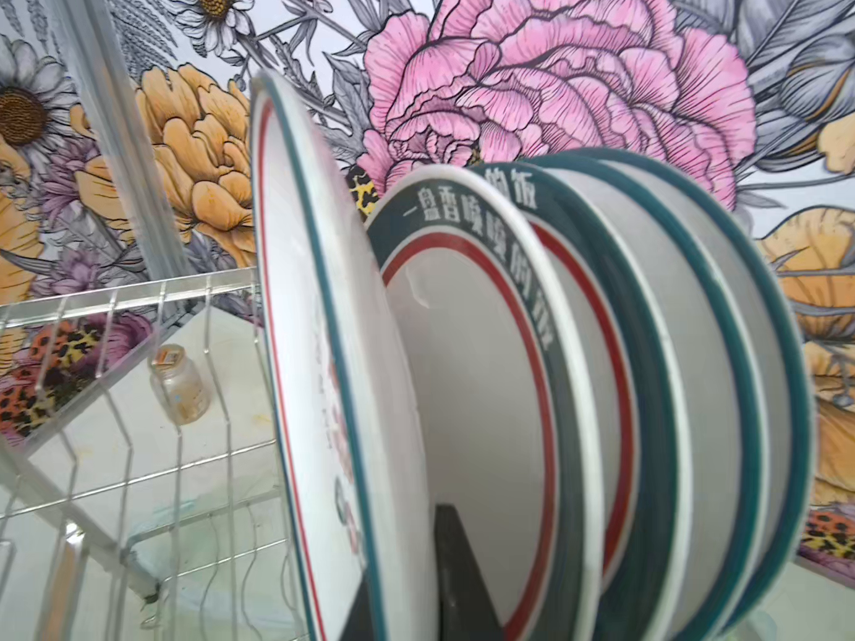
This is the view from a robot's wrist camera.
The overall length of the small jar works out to 10cm.
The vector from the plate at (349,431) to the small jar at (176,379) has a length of 49cm.
